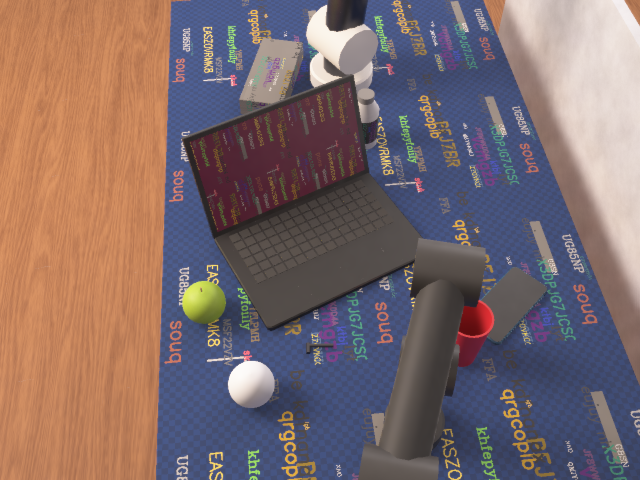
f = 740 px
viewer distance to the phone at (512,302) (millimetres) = 1181
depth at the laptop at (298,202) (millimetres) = 1307
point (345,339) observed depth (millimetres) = 1151
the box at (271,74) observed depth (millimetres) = 1480
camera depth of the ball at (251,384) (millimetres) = 1035
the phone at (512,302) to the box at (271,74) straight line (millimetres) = 661
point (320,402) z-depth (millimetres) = 1086
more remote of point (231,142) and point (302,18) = point (302,18)
